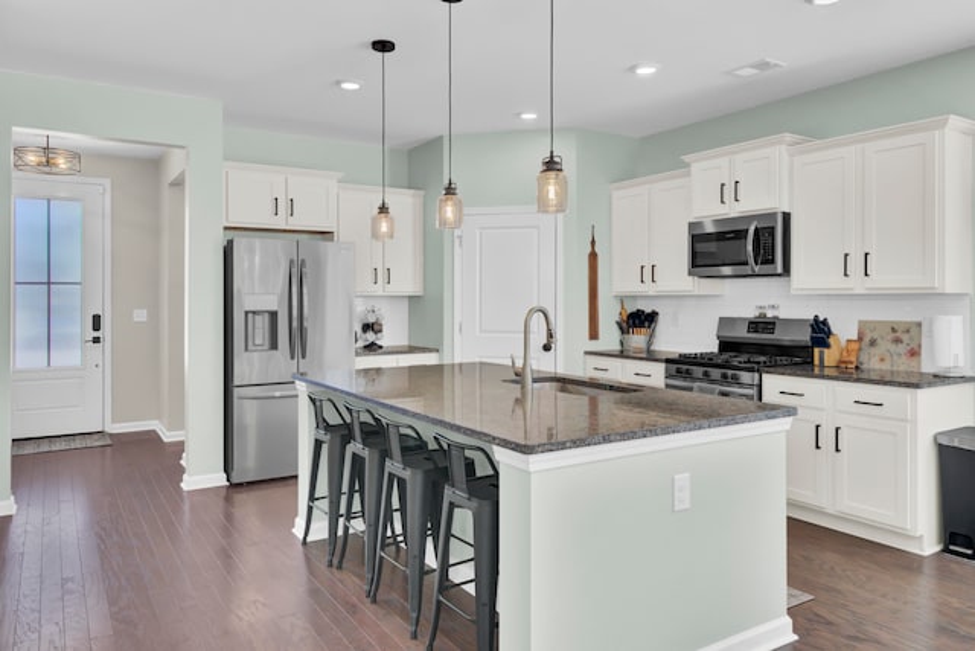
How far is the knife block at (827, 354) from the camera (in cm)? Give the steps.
Edge pixels: (832, 334), (831, 367)
Actual size ≈ 20.5 cm
Size in pixels = √((832 - 831)² + (367 - 334)²) = 33 px
Focal length ≈ 710 px
Depth = focal length · actual size / size in pixels = 710 · 20.5 / 33 = 441.1 cm
